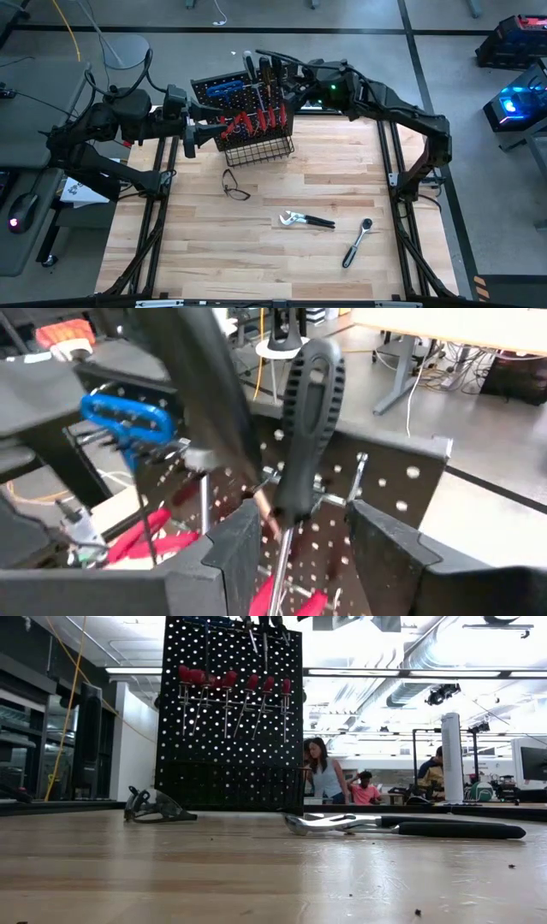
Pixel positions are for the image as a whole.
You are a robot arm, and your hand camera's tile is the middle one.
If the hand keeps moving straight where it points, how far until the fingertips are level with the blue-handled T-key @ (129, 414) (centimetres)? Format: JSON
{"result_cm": 11.1}

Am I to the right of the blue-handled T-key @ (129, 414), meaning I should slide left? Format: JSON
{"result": true}

